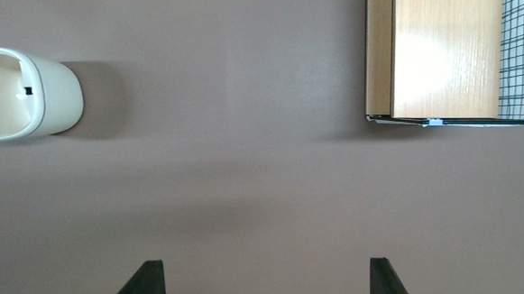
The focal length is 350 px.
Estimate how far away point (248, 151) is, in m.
0.646
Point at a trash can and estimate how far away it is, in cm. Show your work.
Location: (41, 93)
Edge pixels: (41, 59), (41, 134)
Apparent size = 134 - 59 = 75 px
Real size: about 11.5 cm
Distance from the camera = focal length * real size / apparent size = 350 * 11.5 / 75 = 53.7 cm
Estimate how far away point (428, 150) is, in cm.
66.3
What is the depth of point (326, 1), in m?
0.630
